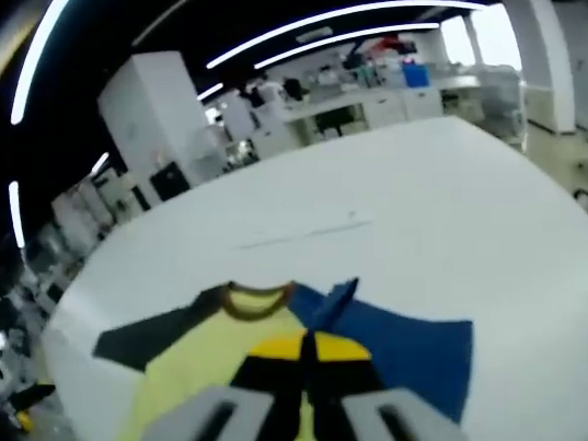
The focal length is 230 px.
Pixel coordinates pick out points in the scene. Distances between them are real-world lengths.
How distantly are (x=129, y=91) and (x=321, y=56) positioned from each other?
524.1 cm

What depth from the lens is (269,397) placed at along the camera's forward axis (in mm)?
53

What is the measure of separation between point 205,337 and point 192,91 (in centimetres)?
356.8

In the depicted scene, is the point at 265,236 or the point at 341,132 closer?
the point at 265,236

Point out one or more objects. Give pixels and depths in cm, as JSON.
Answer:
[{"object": "limp blue sleeve", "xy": [414, 350], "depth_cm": 18.7}]

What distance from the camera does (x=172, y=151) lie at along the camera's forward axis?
2.438 metres

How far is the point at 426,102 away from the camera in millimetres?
1730

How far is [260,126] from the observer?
2.362m

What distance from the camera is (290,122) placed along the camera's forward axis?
2.352m

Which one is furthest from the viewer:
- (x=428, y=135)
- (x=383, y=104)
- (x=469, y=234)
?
(x=383, y=104)

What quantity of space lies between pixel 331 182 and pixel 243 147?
2.691m

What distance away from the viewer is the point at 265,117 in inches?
90.18

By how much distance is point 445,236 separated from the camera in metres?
0.295

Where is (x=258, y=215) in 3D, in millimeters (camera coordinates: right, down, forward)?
(-91, -14, 593)

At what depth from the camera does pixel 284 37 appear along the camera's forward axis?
4591 mm

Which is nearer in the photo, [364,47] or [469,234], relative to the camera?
[469,234]

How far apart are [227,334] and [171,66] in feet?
11.851

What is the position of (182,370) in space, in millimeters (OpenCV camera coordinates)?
(-172, 223, 261)
